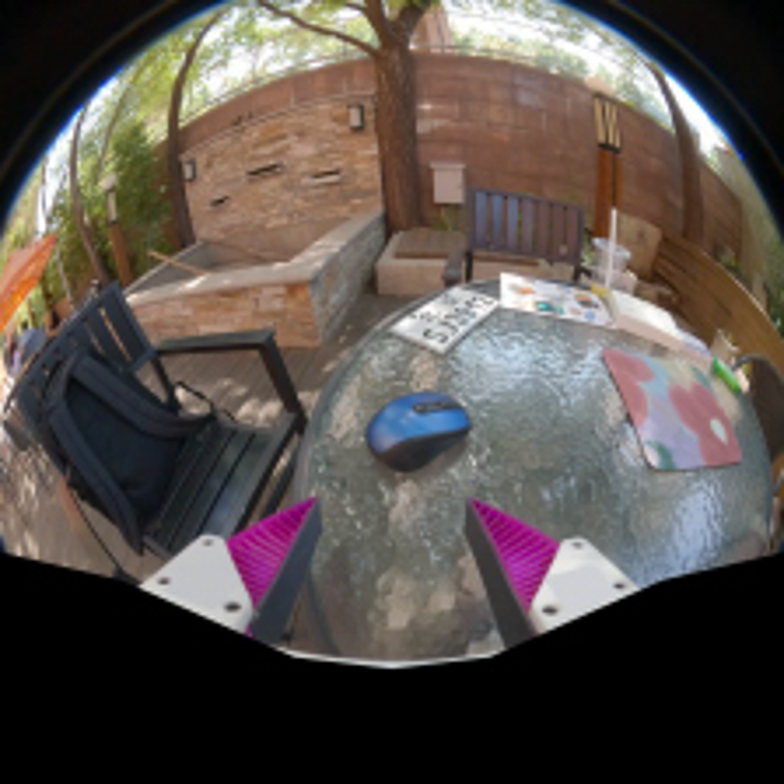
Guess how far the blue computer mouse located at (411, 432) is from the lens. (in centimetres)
24 centimetres, roughly.
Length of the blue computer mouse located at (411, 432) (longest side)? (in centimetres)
8 centimetres or so.
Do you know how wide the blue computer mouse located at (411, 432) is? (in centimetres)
6 centimetres, roughly.
